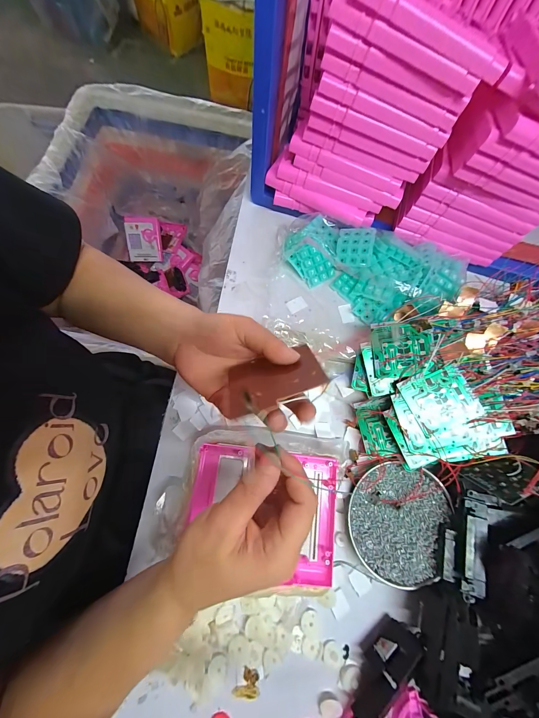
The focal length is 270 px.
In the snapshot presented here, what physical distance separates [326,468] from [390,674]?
0.694 ft

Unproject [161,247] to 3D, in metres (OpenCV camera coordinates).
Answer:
(-0.440, -0.458, 1.109)

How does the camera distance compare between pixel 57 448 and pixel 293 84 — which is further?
pixel 293 84

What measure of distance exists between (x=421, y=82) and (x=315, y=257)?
0.677ft

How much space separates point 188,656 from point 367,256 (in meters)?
0.53

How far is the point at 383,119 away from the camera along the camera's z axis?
0.32 metres

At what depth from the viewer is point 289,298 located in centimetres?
41.3

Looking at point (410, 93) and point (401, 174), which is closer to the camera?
point (410, 93)

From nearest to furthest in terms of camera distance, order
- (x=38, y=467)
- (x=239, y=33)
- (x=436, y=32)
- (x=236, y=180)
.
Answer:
(x=38, y=467)
(x=436, y=32)
(x=236, y=180)
(x=239, y=33)

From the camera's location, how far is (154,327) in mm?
265

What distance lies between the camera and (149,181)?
106.6 centimetres

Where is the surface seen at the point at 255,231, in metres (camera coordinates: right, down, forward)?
(-0.024, -0.215, 0.456)

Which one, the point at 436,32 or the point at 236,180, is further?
the point at 236,180

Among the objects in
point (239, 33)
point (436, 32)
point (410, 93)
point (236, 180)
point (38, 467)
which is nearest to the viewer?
point (38, 467)

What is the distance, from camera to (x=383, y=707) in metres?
0.28

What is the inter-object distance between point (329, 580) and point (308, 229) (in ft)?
1.42

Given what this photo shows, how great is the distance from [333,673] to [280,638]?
7.1cm

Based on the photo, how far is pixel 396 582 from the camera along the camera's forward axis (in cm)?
31.4

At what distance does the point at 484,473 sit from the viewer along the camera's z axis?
317 mm

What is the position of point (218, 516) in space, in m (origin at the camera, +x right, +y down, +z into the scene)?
(-0.034, 0.105, 0.180)

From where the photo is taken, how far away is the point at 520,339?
0.33m

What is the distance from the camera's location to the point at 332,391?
39.0 centimetres

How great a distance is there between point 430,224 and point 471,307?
14.5 cm
